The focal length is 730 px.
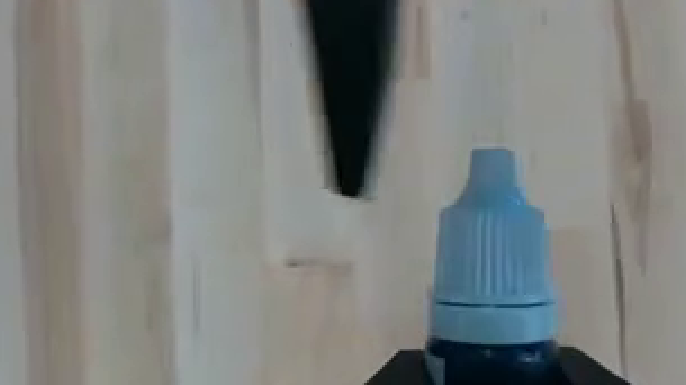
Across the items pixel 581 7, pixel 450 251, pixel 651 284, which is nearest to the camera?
pixel 450 251

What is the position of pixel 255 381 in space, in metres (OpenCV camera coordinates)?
(-0.042, 0.093, 0.360)

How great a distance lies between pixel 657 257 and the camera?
0.35 meters

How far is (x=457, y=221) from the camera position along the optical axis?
9.5cm

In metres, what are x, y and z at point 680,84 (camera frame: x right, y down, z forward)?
(0.175, -0.056, 0.367)

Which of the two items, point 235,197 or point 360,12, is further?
point 235,197

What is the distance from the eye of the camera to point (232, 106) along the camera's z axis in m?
0.39

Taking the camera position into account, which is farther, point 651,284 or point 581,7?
point 581,7

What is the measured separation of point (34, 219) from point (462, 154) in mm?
215

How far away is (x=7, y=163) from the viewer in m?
0.39

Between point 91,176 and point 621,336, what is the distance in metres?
0.28

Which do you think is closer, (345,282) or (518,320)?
(518,320)

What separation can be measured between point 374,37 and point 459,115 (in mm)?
308

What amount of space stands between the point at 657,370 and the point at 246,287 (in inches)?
8.24

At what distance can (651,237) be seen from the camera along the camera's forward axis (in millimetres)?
355

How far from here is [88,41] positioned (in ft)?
1.31

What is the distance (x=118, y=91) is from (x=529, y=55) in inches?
8.27

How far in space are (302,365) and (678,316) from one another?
0.621ft

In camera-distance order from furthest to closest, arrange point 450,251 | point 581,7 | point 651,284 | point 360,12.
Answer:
point 581,7
point 651,284
point 450,251
point 360,12

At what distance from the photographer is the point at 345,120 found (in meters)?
0.08

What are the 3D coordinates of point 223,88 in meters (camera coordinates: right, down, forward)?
(-0.058, -0.051, 0.388)

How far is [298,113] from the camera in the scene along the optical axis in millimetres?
382

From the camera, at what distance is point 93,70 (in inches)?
15.56
